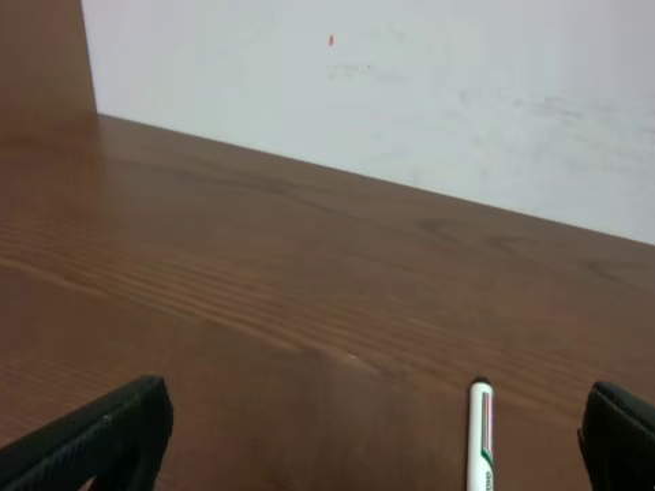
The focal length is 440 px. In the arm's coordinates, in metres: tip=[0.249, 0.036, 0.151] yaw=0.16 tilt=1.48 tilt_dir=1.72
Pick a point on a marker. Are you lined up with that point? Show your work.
Marker: at (481, 450)
Spot straight below the gripper: below the image
Gap right in the image ≈ 0.092 m
Gap up in the image ≈ 0.100 m
Image right, in the arm's axes = (cos(yaw), sin(yaw)) = (cos(0.16), sin(0.16)) = (0.987, 0.159)
Image up, in the arm's axes = (-sin(yaw), cos(yaw)) = (-0.159, 0.987)
Move = gap right × image right + gap up × image up = 0.092 × (0.987, 0.159) + 0.100 × (-0.159, 0.987) = (0.075, 0.113) m
New position = tip + move = (0.249, 0.036) + (0.075, 0.113) = (0.324, 0.149) m
Length of the move = √(0.075² + 0.113²) = 0.136 m
Lined up (within 0.02 m)? 0.136 ≥ 0.02, so no
